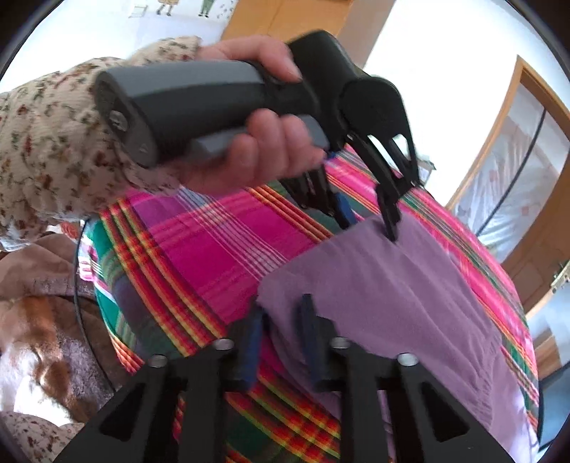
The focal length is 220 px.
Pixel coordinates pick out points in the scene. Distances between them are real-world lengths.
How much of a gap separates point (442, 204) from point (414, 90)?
2.694ft

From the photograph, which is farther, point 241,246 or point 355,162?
point 355,162

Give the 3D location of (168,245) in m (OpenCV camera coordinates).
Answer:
(-0.101, 0.001, 0.172)

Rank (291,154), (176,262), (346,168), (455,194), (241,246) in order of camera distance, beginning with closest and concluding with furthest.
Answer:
(291,154), (176,262), (241,246), (346,168), (455,194)

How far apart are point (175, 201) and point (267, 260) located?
11.8 cm

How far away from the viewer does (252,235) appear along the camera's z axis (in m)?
0.21

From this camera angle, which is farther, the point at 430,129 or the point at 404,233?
the point at 430,129

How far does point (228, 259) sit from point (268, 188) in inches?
5.43

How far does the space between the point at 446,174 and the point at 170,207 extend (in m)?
1.60

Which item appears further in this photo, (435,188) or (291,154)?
(435,188)

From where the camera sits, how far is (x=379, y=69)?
1.07 meters

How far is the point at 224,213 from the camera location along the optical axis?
8.56 inches

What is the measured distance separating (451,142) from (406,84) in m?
0.50

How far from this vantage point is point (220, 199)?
231 mm

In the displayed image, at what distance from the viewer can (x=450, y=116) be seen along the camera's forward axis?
0.96m

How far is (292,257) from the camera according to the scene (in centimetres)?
20.2

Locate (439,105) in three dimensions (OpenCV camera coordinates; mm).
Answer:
(1021, -926, 966)

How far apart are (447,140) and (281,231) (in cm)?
152.0

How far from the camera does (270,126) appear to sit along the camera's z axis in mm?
87

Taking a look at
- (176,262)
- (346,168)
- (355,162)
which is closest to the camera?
(176,262)

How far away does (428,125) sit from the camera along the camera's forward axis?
1080mm

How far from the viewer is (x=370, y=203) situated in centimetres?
36.1

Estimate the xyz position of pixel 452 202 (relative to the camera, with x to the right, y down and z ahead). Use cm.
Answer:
(117.4, -29.8, 119.2)
